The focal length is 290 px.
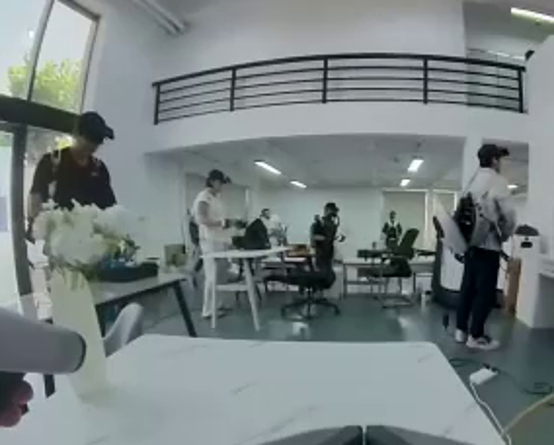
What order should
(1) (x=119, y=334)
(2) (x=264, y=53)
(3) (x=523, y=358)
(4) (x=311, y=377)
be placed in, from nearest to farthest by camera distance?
(4) (x=311, y=377) → (1) (x=119, y=334) → (3) (x=523, y=358) → (2) (x=264, y=53)

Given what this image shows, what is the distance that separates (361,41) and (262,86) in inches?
64.39

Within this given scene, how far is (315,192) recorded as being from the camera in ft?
24.952

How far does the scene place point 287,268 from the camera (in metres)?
3.521

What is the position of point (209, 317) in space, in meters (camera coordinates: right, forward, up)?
(-0.776, 3.224, -1.017)

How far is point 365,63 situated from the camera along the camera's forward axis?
410.6cm

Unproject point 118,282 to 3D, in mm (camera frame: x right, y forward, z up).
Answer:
(-912, 1643, -301)

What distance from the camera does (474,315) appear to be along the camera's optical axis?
1.845 metres

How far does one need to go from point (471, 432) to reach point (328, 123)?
13.970ft

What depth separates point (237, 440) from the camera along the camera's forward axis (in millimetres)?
313

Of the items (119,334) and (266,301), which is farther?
(266,301)

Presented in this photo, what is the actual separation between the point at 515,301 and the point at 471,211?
156.8 centimetres

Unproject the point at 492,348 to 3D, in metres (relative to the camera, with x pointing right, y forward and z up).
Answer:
(1.673, 1.751, -0.957)

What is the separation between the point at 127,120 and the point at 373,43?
3.901 meters

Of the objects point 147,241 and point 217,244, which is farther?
point 147,241

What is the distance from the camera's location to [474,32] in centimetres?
448.6

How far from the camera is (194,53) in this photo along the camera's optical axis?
5.154 meters

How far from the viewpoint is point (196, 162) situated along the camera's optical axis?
6.135 metres

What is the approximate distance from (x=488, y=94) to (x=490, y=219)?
2.855m

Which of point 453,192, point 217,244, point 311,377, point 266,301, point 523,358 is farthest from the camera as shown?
point 453,192

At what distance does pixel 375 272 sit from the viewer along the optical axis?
3291mm

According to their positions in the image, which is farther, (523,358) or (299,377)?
(523,358)

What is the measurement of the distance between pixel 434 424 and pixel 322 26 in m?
5.310
